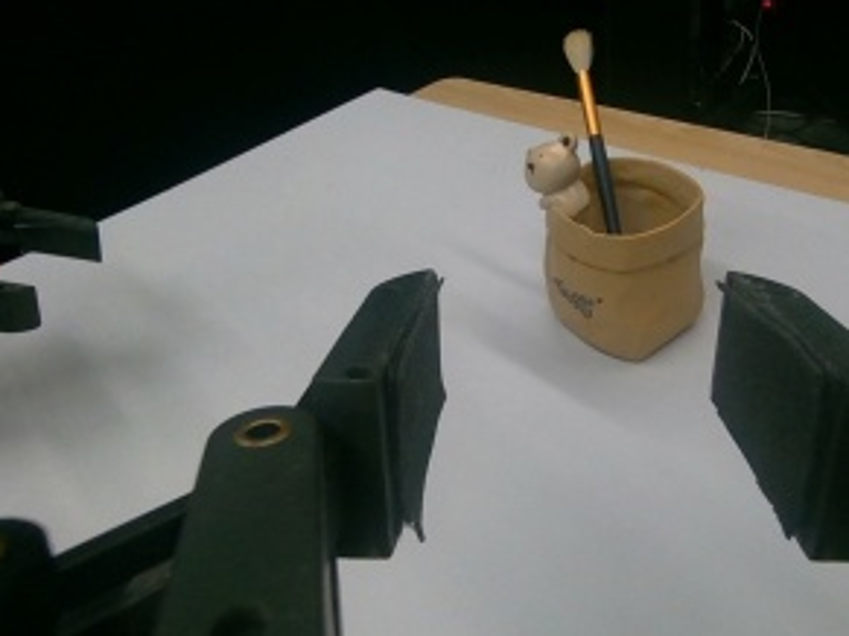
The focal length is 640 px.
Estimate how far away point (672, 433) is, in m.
0.285
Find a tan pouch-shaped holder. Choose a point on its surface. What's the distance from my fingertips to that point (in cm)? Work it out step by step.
Where the fingertips would meet: at (573, 346), depth ≈ 11.2 cm
Tan pouch-shaped holder: at (625, 290), depth ≈ 29.2 cm
Forward = object depth - fingertip depth = 29.2 - 11.2 = 18.0 cm
Right of the fingertips ≈ 3.8 cm
Down from the fingertips ≈ -1.3 cm
Distance = √(forward² + right² + down²) = √(18.0² + 3.8² + (-1.3)²) = 18.4 cm
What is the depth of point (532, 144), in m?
0.539
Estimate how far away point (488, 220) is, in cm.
45.5
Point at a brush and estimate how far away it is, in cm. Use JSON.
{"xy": [579, 42], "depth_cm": 32.5}
